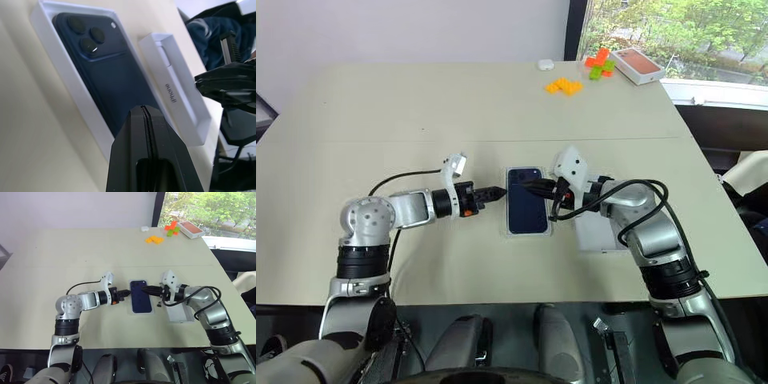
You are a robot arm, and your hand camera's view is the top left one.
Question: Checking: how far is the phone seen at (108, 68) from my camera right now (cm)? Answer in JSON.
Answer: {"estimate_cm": 14}

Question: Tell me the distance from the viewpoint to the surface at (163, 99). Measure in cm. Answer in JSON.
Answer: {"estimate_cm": 23}

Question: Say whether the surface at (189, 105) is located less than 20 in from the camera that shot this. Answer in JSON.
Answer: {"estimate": true}

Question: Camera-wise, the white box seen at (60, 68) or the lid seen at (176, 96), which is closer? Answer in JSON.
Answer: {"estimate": "white box"}

